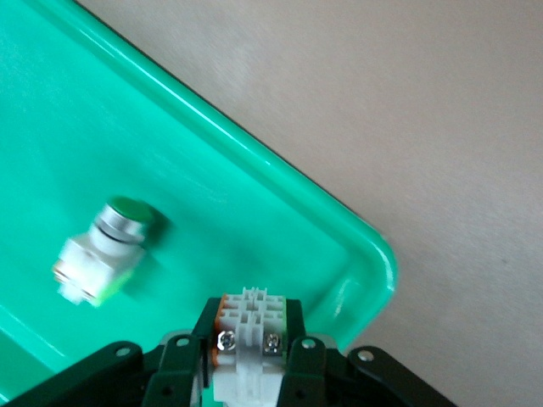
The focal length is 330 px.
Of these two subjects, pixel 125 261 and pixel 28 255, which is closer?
pixel 125 261

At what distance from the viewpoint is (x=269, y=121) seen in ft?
0.620

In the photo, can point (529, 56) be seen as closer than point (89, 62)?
Yes

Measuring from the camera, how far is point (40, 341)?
24.2 centimetres

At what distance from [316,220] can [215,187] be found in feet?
0.207

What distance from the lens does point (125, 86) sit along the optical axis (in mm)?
196

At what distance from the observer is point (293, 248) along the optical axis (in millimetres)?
198

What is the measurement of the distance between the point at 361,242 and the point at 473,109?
3.63 inches

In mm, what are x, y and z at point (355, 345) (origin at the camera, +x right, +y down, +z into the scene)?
(51, 87, 205)

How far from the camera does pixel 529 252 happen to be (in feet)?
0.594

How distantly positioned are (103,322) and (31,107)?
0.151 m

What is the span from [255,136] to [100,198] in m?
0.111

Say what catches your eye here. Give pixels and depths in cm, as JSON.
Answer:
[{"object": "whitish button", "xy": [251, 327], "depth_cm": 12.9}]

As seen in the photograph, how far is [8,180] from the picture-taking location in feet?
0.725

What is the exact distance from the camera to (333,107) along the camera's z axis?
0.599ft

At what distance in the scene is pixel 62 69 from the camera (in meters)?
0.201

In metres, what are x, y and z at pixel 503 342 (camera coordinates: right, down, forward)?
(0.135, 0.080, 0.192)

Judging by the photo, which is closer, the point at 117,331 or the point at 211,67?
the point at 211,67
